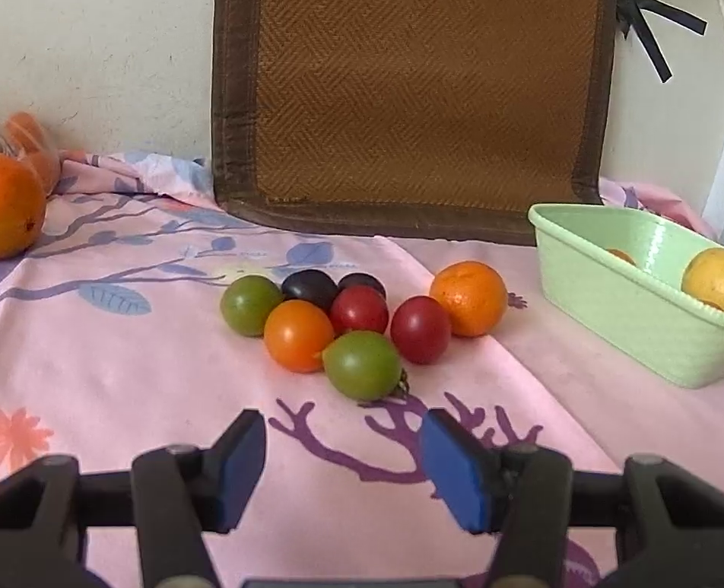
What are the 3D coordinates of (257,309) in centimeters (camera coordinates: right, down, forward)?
(-4.6, 0.7, 24.7)

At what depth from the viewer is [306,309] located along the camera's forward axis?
9.33 inches

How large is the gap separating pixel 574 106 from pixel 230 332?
0.429m

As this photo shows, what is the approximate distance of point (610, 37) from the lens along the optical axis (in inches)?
19.52

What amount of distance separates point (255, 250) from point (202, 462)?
26.0 cm

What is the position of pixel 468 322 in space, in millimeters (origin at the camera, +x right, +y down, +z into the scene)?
(53, 14, 279)

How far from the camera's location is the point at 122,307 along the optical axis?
25.7cm

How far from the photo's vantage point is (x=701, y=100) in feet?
1.954

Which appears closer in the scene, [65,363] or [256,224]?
[65,363]

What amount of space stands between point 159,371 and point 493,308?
0.531 feet

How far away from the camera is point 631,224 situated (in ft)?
1.392

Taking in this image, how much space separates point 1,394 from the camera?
18.2 cm

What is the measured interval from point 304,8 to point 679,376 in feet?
1.254

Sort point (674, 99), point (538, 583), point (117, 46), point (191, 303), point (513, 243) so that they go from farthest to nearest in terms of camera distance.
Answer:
point (674, 99), point (513, 243), point (117, 46), point (191, 303), point (538, 583)

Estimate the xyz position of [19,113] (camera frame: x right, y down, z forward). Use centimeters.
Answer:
(-27.3, -14.4, 37.6)

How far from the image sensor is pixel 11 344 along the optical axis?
0.210 metres

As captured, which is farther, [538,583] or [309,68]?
[309,68]

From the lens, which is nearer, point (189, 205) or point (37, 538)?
point (37, 538)

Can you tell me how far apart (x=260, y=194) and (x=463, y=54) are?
0.218m

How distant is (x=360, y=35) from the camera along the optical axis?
1.443ft

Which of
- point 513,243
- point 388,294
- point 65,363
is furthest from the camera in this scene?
point 513,243

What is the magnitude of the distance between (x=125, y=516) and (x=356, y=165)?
1.410 feet

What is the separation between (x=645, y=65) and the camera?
0.547 m
